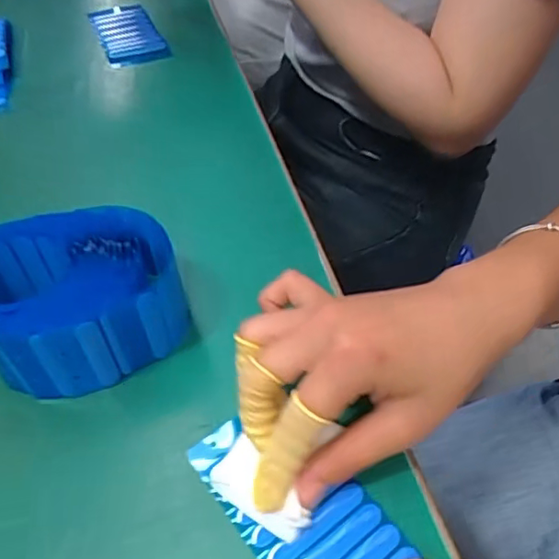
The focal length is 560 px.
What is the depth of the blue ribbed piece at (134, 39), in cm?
53.8
